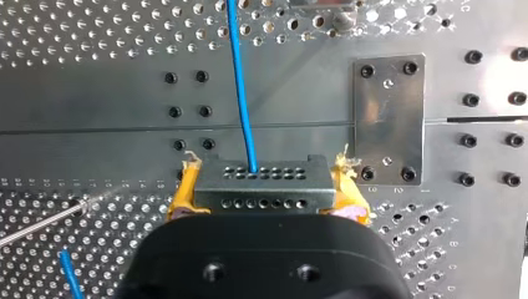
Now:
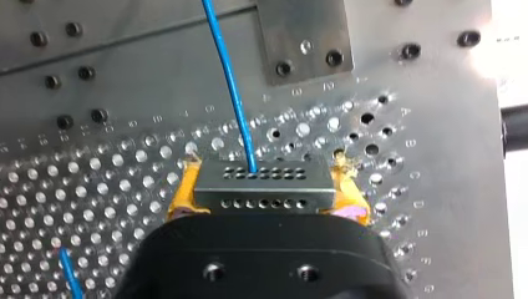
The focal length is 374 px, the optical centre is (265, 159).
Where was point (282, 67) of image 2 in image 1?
[366, 173]
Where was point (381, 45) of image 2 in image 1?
[445, 170]
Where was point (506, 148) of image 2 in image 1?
[525, 256]
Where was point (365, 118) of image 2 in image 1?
[422, 218]
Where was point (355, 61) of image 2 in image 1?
[423, 178]
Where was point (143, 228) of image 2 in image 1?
hidden
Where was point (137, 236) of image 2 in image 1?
hidden
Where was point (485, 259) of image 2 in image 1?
out of view
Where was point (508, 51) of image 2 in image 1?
out of view
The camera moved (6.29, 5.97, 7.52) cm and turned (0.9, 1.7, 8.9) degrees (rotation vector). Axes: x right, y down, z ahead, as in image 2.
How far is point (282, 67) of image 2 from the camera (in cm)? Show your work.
In image 1: (366, 173)
Lens distortion: small
Without the rotation = (366, 173) rotated by (-0.9, -1.7, -8.9) degrees = (356, 164)
Shift in y = 164 − 67 = 97 px
Pixels from centre = 164 − 159 = 5 px
Depth = (focal length × move down − pixels from centre × move ahead) / shift = (374 × 5.97 − 5 × 7.52) / 97 = (2232.78 − 37.6) / 97 = 2195.18 / 97 = 22.6 cm
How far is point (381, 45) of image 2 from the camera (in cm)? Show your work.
In image 1: (445, 170)
Lens distortion: small
Without the rotation = (445, 170) rotated by (-0.9, -1.7, -8.9) degrees = (432, 149)
Shift in y = 149 − 45 = 104 px
Pixels from centre = 149 − 159 = -10 px
Depth = (focal length × move down − pixels from centre × move ahead) / shift = (374 × 5.97 − (-10) × 7.52) / 104 = (2232.78 − (-75.2)) / 104 = 2307.98 / 104 = 22.2 cm
